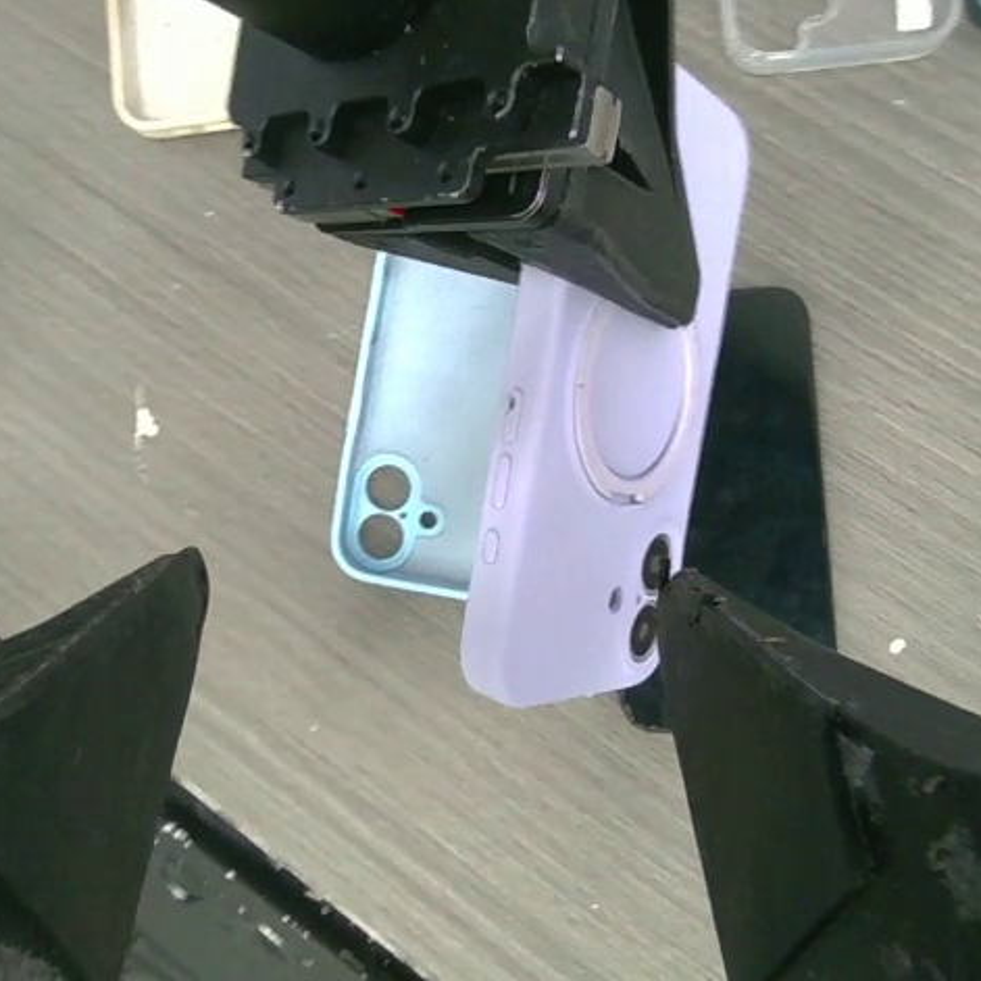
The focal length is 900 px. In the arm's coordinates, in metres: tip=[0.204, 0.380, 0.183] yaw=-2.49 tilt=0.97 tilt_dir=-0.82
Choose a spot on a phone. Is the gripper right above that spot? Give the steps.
Phone: pixel (605, 392)
Going straight down, the gripper lands at: (459, 579)
Offset right in the image ≈ 0.032 m
Offset up in the image ≈ 0.041 m
Image right, in the arm's axes = (cos(yaw), sin(yaw)) = (cos(-2.49), sin(-2.49)) = (-0.795, -0.606)
Image up, in the arm's axes = (-sin(yaw), cos(yaw)) = (0.606, -0.795)
Move = offset right × image right + offset up × image up = 0.032 × (-0.795, -0.606) + 0.041 × (0.606, -0.795) = (-0.001, -0.052) m
Target = tip + move = (0.204, 0.380) + (-0.001, -0.052) = (0.203, 0.328) m
Distance to move = √((-0.001)² + (-0.052)²) = 0.052 m
Lined up (within 0.02 m)? 0.052 ≥ 0.02, so no
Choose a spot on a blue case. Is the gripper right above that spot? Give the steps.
Blue case: pixel (434, 350)
Going straight down, the gripper lands at: (459, 579)
Offset right in the image ≈ -0.024 m
Offset up in the image ≈ 0.079 m
Image right, in the arm's axes = (cos(yaw), sin(yaw)) = (cos(-2.49), sin(-2.49)) = (-0.795, -0.606)
Image up, in the arm's axes = (-sin(yaw), cos(yaw)) = (0.606, -0.795)
Move = offset right × image right + offset up × image up = -0.024 × (-0.795, -0.606) + 0.079 × (0.606, -0.795) = (0.067, -0.048) m
Target = tip + move = (0.204, 0.380) + (0.067, -0.048) = (0.271, 0.332) m
Distance to move = √(0.067² + (-0.048)²) = 0.082 m
Lined up (within 0.02 m)? 0.082 ≥ 0.02, so no
